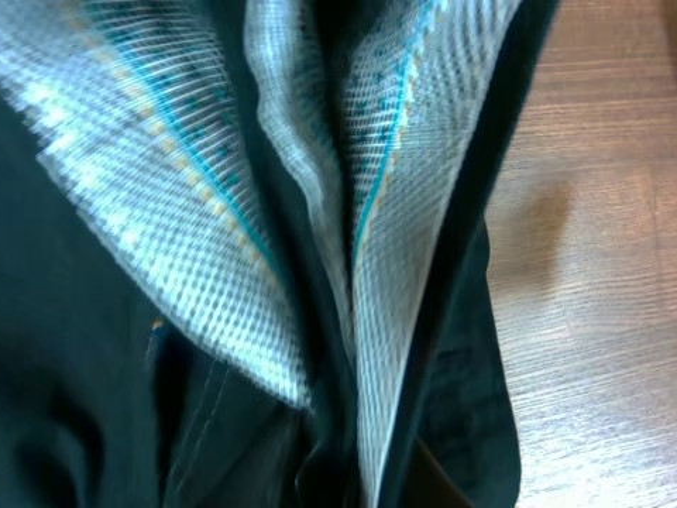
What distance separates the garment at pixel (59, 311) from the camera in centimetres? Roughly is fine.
Approx. 21 centimetres
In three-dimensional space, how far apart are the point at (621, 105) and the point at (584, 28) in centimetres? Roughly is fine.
Approx. 5 centimetres
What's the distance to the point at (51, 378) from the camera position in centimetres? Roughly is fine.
Approx. 21 centimetres
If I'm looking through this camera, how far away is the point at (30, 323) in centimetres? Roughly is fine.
Approx. 21 centimetres
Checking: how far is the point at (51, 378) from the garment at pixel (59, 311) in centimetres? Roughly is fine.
Approx. 3 centimetres
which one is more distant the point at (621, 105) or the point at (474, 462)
The point at (621, 105)
